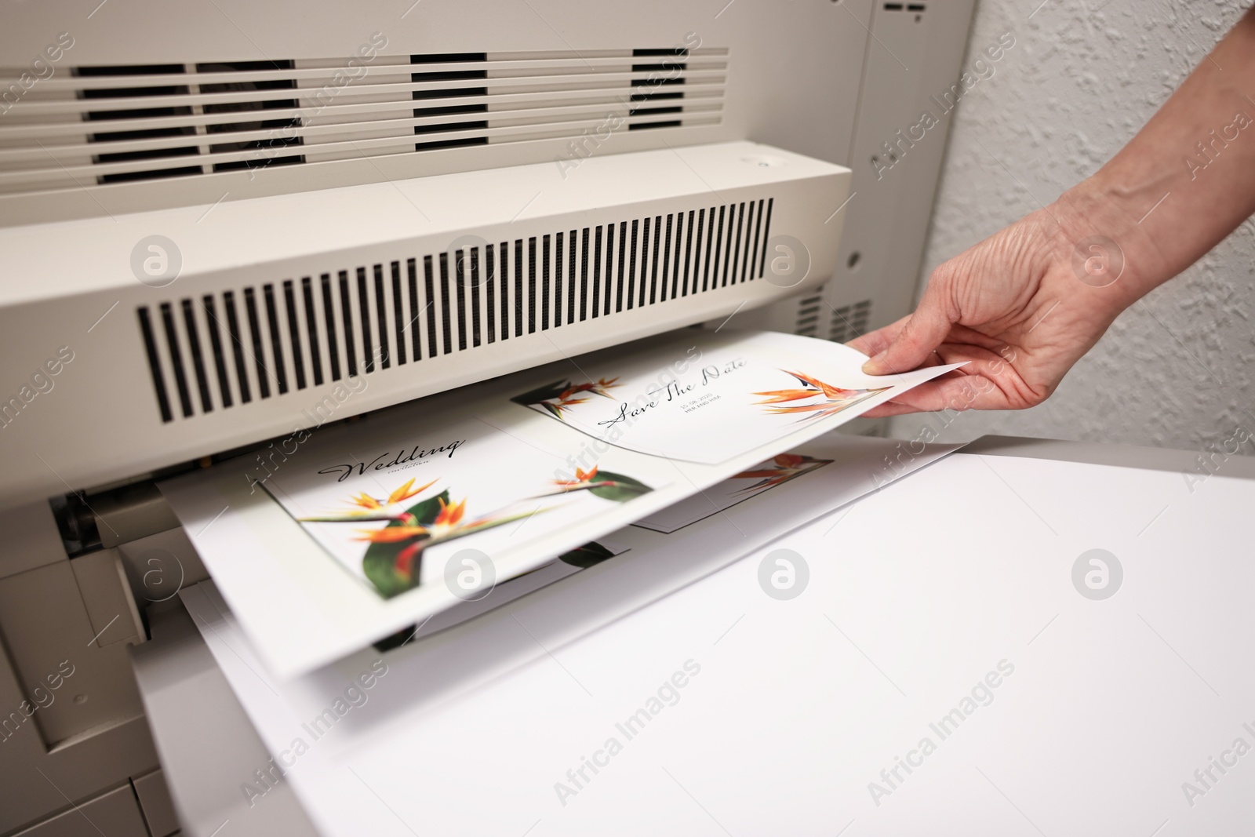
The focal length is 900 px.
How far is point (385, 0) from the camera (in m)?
0.454
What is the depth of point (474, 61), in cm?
49.8
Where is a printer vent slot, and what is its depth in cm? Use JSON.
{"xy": [433, 303], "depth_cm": 44.3}
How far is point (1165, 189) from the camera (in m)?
0.566
